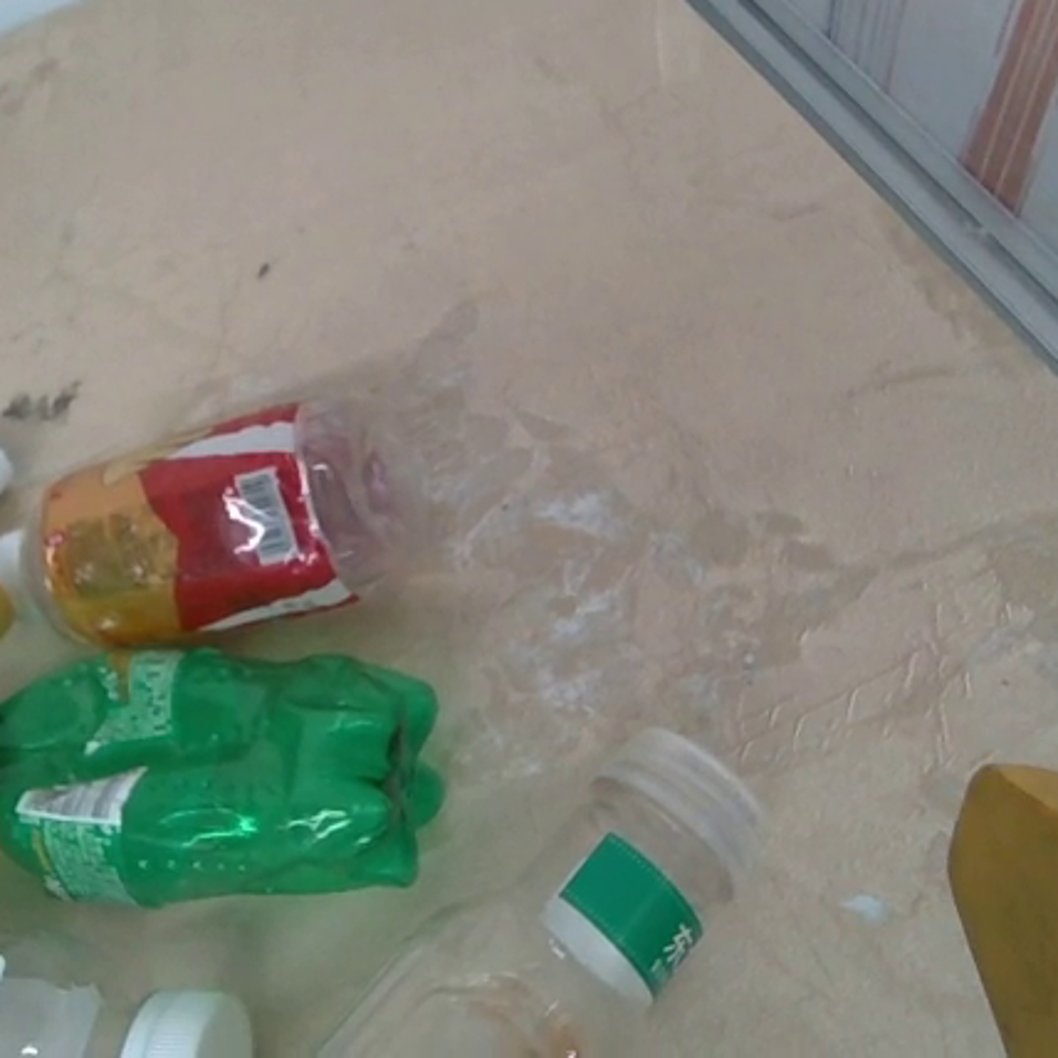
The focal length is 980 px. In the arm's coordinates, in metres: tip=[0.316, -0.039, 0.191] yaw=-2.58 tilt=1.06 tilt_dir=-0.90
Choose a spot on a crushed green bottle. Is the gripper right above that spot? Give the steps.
Crushed green bottle: at (208, 774)
Where the gripper would land: (583, 964)
Gap right in the image ≈ -0.090 m
Gap up in the image ≈ 0.043 m
Image right, in the arm's axes = (cos(yaw), sin(yaw)) = (cos(-2.58), sin(-2.58)) = (-0.846, -0.533)
Image up, in the arm's axes = (-sin(yaw), cos(yaw)) = (0.533, -0.846)
Move = gap right × image right + gap up × image up = -0.090 × (-0.846, -0.533) + 0.043 × (0.533, -0.846) = (0.099, 0.012) m
Goal = tip + move = (0.316, -0.039) + (0.099, 0.012) = (0.415, -0.027) m
Distance to move = √(0.099² + 0.012²) = 0.100 m
Lined up (within 0.02 m)? 0.100 ≥ 0.02, so no
